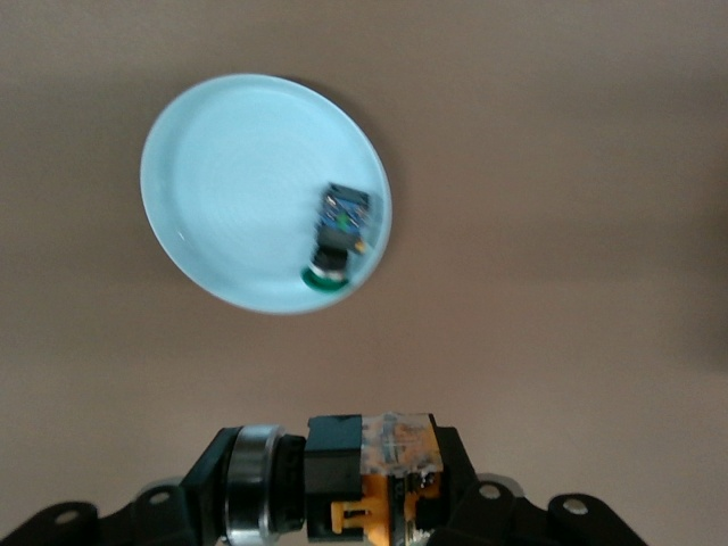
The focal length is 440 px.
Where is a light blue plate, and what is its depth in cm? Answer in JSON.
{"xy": [243, 154], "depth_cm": 32.7}
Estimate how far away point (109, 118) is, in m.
0.321
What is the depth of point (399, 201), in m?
0.343
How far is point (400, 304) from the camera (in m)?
0.388
